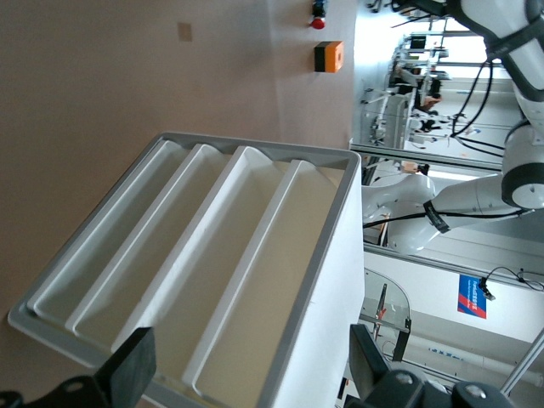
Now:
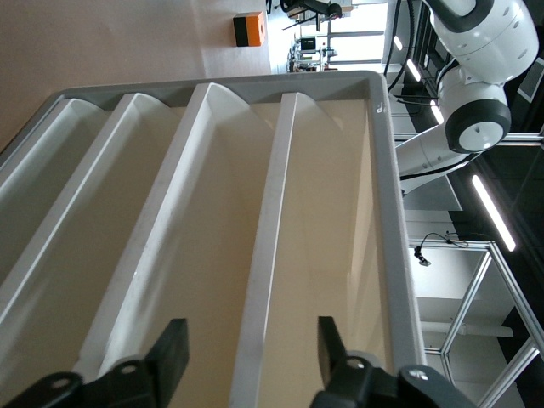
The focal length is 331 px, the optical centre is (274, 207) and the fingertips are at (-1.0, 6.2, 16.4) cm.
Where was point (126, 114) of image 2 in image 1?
[195, 157]
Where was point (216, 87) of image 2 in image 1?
[250, 149]
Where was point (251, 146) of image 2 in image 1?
[272, 186]
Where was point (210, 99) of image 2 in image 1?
[247, 155]
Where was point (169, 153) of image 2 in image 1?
[210, 193]
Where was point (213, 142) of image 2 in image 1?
[247, 180]
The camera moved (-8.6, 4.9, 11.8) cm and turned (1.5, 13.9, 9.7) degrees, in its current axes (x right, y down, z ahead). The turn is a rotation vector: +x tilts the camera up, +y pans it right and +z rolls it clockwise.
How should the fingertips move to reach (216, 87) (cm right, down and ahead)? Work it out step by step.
In image 1: (250, 149)
Lens distortion: small
Corrected for the turn = (250, 149) rotated by (-1.5, -13.9, -9.7) degrees = (157, 167)
Parallax in y = 167 − 87 = 80 px
Pixels from centre = 167 − 207 = -40 px
Depth = (focal length × move down − pixels from centre × move ahead) ÷ parallax = (331 × 4.9 − (-40) × 11.8) ÷ 80 = (1621.9 − (-472)) ÷ 80 = 2093.9 ÷ 80 = 26.2 cm
Right of the camera = (x − centre x) × depth ÷ focal length = (216 − 274) × 26.2 ÷ 331 = -4.6 cm
Down from the camera = (y − centre y) × depth ÷ focal length = (87 − 207) × 26.2 ÷ 331 = -9.5 cm
From the fingertips = (right, down, depth) − fingertips = (-4.6, -9.5, 26.2) − (-1.0, 6.2, 16.4) = (-3.6, -15.7, 9.8) cm
Between the fingers? no
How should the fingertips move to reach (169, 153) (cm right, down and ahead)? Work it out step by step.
In image 1: (210, 193)
Lens distortion: small
Corrected for the turn = (210, 193) rotated by (-1.5, -13.9, -9.7) degrees = (120, 220)
Parallax in y = 220 − 153 = 67 px
Pixels from centre = 220 − 207 = 13 px
Depth = (focal length × move down − pixels from centre × move ahead) ÷ parallax = (331 × 4.9 − 13 × 11.8) ÷ 67 = (1621.9 − 153.4) ÷ 67 = 1468.5 ÷ 67 = 21.9 cm
Right of the camera = (x − centre x) × depth ÷ focal length = (169 − 274) × 21.9 ÷ 331 = -6.9 cm
Down from the camera = (y − centre y) × depth ÷ focal length = (153 − 207) × 21.9 ÷ 331 = -3.6 cm
From the fingertips = (right, down, depth) − fingertips = (-6.9, -3.6, 21.9) − (-1.0, 6.2, 16.4) = (-5.9, -9.8, 5.5) cm
Between the fingers? no
